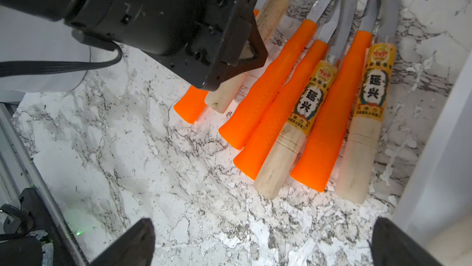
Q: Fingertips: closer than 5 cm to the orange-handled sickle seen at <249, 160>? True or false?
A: false
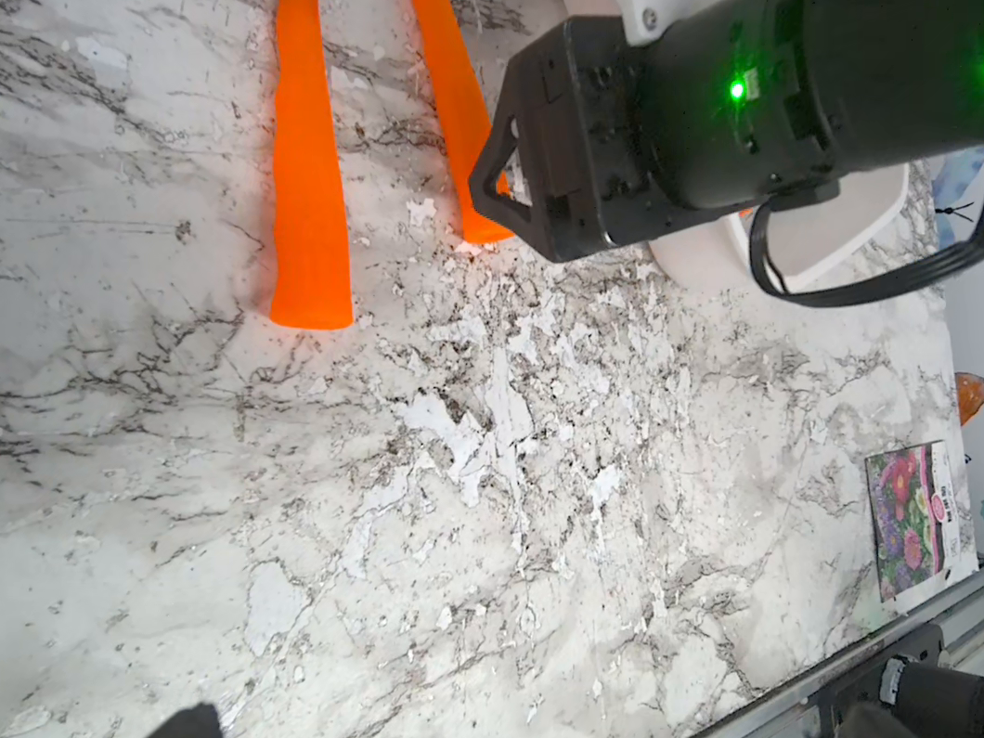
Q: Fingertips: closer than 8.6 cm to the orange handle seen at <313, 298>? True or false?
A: false
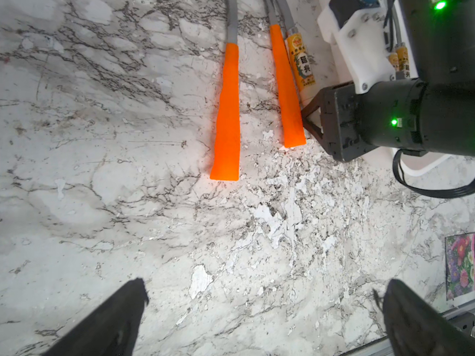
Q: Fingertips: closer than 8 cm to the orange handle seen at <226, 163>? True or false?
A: false
